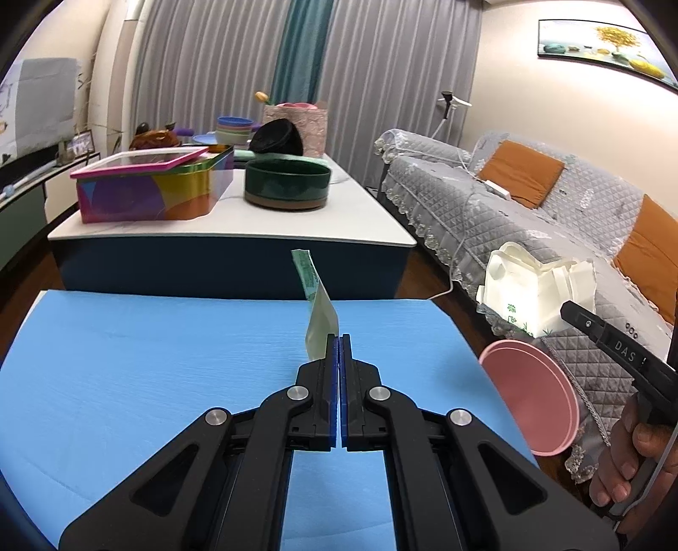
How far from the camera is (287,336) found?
30.6 cm

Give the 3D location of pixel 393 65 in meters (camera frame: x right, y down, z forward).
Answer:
(0.445, -1.734, 1.593)

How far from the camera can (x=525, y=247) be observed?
643 mm

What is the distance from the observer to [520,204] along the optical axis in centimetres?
110.3

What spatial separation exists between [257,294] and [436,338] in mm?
259

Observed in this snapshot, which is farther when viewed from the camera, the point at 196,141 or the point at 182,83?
the point at 182,83

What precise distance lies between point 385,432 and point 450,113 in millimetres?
2388

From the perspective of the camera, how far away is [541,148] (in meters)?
1.086

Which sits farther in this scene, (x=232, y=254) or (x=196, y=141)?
(x=196, y=141)

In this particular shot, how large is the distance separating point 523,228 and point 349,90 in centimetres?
174.6

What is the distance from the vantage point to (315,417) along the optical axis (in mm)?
70

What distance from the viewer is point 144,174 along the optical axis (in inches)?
9.62

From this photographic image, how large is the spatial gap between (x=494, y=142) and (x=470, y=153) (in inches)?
9.88

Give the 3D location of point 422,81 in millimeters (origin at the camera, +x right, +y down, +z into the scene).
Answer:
(719, -1679, 1704)

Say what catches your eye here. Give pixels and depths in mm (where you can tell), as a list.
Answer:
- colourful tin (157,187): 261 mm
- blue mat (148,360): 225 mm
- white-topped low table (360,212): 424 mm
- green panda snack packet (318,305)
- dark green bowl (288,187): 351 mm

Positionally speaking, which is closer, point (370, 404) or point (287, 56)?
point (370, 404)

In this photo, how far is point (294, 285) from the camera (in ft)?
1.139

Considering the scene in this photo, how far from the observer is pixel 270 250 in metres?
0.312
